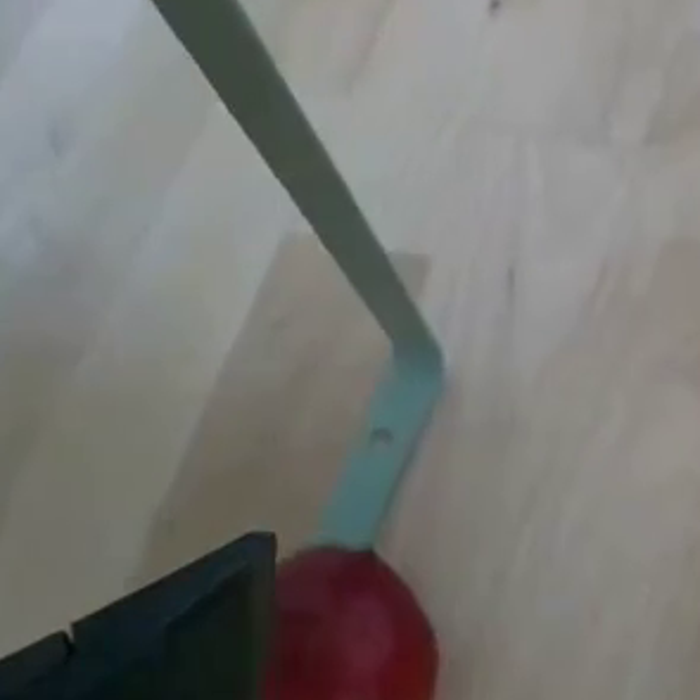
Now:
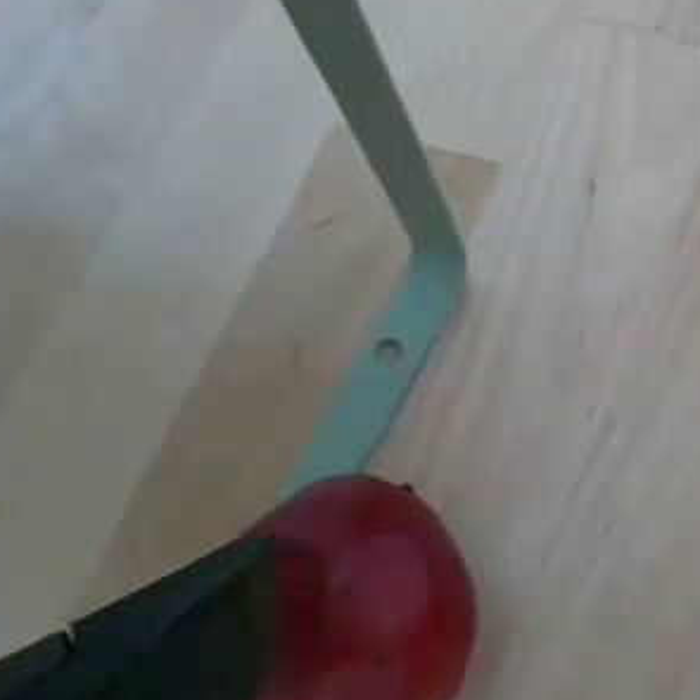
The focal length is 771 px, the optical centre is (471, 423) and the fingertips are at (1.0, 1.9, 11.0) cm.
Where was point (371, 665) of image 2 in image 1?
out of view
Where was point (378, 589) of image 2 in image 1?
[354, 643]
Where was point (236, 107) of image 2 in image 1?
[196, 223]
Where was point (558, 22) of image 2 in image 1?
[469, 134]
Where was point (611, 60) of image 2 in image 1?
[518, 163]
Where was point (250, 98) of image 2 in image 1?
[208, 214]
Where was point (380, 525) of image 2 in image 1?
[354, 590]
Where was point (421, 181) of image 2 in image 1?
[390, 284]
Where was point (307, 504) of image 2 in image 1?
[295, 572]
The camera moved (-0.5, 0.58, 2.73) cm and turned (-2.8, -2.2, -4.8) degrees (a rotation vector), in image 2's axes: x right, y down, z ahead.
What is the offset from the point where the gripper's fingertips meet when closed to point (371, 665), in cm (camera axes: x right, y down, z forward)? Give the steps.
Match in image 1: out of view, so can't triangulate
Depth ≈ 11.9 cm
Right of the camera = (x − centre x) × depth ÷ focal length = (371 − 471) × 11.9 ÷ 771 = -1.5 cm
Down from the camera = (y − centre y) × depth ÷ focal length = (665 − 423) × 11.9 ÷ 771 = 3.7 cm
From the fingertips = (right, down, depth) − fingertips = (-1.5, 3.7, 11.9) − (1.0, 1.9, 11.0) = (-2.5, 1.8, 0.9) cm
Between the fingers? no
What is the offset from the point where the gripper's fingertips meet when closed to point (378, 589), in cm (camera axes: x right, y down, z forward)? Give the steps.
Match in image 1: (354, 643)
Lens distortion: small
Without the rotation = (354, 643) rotated by (2.8, 2.2, 4.8) degrees = (369, 593)
Shift in x = 369 − 378 = -9 px, too small to triangulate
Depth ≈ 12.1 cm
Right of the camera = (x − centre x) × depth ÷ focal length = (378 − 471) × 12.1 ÷ 771 = -1.5 cm
Down from the camera = (y − centre y) × depth ÷ focal length = (589 − 423) × 12.1 ÷ 771 = 2.6 cm
From the fingertips = (right, down, depth) − fingertips = (-1.5, 2.6, 12.1) − (1.0, 1.9, 11.0) = (-2.5, 0.7, 1.1) cm
Between the fingers? maybe
